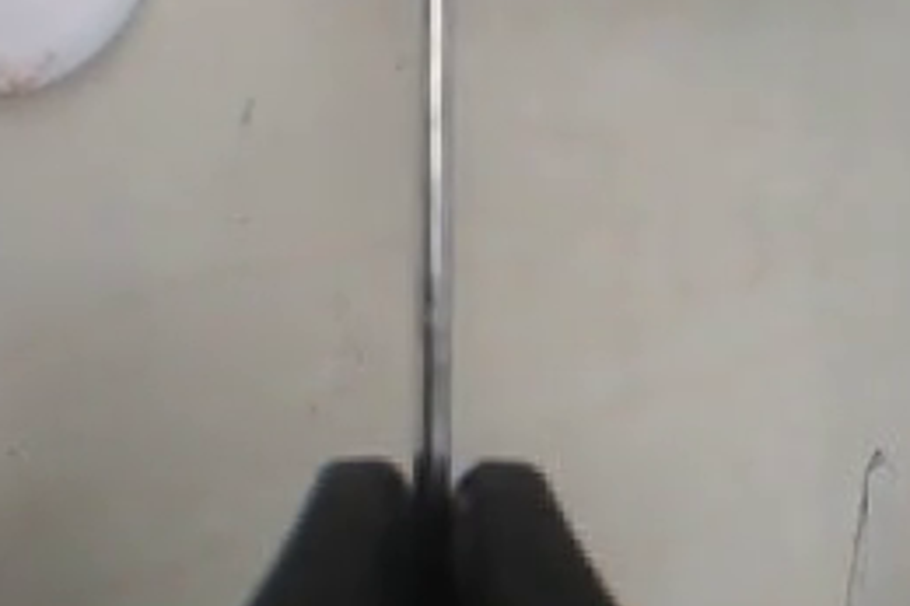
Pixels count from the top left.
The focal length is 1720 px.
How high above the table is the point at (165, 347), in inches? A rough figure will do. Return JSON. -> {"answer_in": 0}
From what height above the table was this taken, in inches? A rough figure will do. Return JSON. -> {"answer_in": 7}
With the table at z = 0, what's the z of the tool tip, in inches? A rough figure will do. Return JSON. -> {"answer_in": 4}
